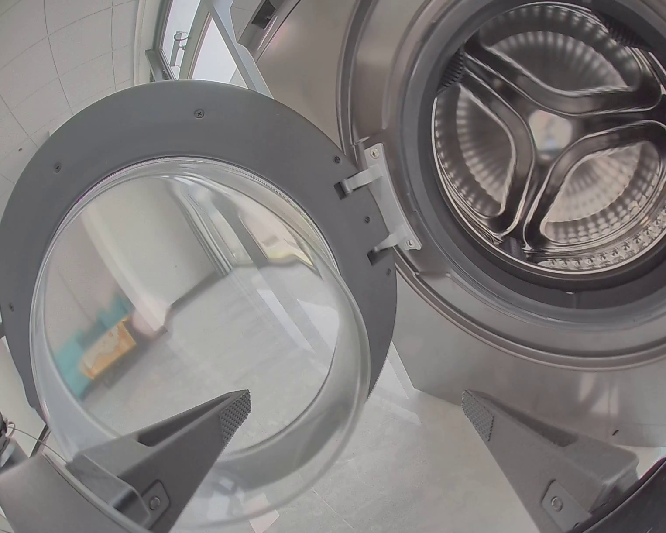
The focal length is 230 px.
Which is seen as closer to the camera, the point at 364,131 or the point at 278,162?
the point at 278,162

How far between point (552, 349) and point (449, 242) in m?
0.185

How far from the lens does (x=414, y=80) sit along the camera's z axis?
156 mm

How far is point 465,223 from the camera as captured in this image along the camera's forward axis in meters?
0.255

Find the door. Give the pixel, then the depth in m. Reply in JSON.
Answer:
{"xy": [191, 126], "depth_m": 0.141}

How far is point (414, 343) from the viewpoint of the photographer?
14.59 inches

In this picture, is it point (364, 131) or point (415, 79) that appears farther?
point (364, 131)

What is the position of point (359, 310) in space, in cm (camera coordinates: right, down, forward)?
(2.8, 4.5, 23.1)

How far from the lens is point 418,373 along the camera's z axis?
424 millimetres

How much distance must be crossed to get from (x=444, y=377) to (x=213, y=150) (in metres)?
0.471

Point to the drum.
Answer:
[560, 135]

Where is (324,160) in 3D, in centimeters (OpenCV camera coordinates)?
(-0.9, -10.2, 20.8)

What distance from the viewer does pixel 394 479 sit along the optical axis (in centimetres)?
33.0

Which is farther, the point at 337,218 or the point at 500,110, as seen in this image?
the point at 500,110

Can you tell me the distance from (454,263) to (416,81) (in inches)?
7.36

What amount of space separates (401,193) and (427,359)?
30.0 centimetres

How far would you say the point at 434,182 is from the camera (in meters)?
0.221

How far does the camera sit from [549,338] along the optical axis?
184mm

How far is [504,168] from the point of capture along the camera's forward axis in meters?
0.349
